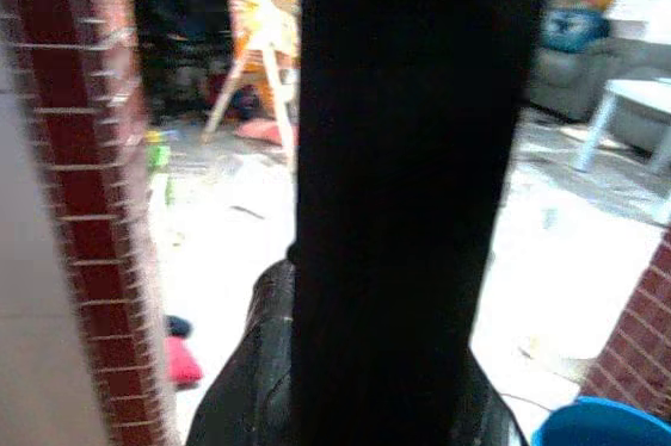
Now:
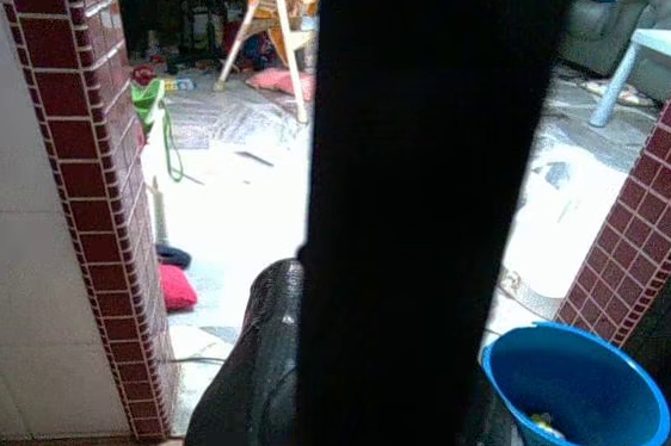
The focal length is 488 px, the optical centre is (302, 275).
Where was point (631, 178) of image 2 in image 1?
[664, 243]
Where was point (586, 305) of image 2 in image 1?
[621, 373]
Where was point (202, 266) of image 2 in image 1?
[203, 334]
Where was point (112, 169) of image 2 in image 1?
[135, 267]
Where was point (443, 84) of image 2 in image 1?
on the gripper
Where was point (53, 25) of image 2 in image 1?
[77, 118]
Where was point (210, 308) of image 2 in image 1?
hidden
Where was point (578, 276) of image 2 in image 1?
[609, 341]
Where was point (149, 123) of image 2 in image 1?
[151, 190]
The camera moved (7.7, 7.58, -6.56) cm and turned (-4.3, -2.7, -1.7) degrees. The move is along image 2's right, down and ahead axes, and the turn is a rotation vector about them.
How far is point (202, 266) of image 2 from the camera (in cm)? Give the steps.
Match in image 1: (203, 334)
Lens distortion: small
Without the rotation = (203, 334) rotated by (4.3, 2.7, 1.7) degrees = (226, 294)
Shift in y = 294 − 266 = 28 px
Pixels from centre = 294 − 275 = 19 px
Depth = (focal length × move down − pixels from centre × move ahead) / shift = (488 × 7.58 − 19 × (-6.56)) / 28 = (3699.04 − (-124.64)) / 28 = 3823.68 / 28 = 136.6 cm
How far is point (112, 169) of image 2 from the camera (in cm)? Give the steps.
Match in image 1: (135, 267)
Lens distortion: small
Without the rotation = (135, 267) rotated by (4.3, 2.7, 1.7) degrees = (160, 226)
Shift in y = 226 − 169 = 57 px
Pixels from centre = 226 − 275 = -49 px
Depth = (focal length × move down − pixels from centre × move ahead) / shift = (488 × 7.58 − (-49) × (-6.56)) / 57 = (3699.04 − 321.44) / 57 = 3377.6 / 57 = 59.3 cm
